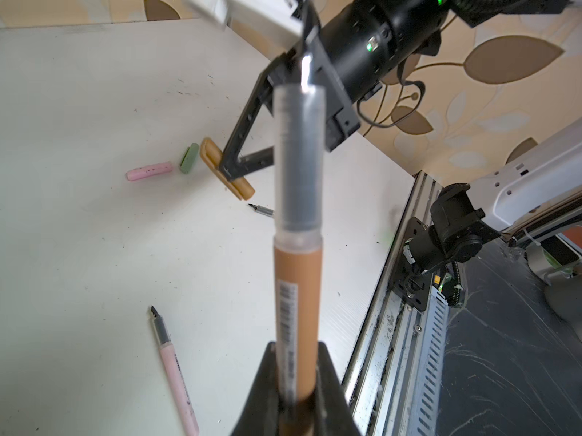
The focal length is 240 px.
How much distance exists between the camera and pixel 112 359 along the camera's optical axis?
0.23 metres

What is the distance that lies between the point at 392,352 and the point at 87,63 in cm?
65.7

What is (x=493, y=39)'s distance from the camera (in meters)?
0.48

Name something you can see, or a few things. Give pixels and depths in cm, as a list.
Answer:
- brown pen [298,287]: 5.4 cm
- pink cap [149,171]: 34.5 cm

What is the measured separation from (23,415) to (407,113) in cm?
78.2

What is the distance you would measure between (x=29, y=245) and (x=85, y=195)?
7.2cm

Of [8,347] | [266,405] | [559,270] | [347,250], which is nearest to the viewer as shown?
[266,405]

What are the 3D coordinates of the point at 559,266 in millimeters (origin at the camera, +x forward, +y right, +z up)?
(560, 639, -108)

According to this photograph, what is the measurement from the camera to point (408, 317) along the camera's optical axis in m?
0.38

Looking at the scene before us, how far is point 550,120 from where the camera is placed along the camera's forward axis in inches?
19.42

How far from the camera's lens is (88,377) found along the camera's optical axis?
222 millimetres

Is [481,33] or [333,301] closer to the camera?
[333,301]

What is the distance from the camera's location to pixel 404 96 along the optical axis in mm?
612

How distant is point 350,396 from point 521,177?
0.33m

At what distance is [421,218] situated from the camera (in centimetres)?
54.5

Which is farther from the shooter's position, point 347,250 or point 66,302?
point 347,250

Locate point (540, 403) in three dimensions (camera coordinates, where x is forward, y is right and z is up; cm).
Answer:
(38.7, 40.9, -28.4)

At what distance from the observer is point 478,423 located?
330 millimetres
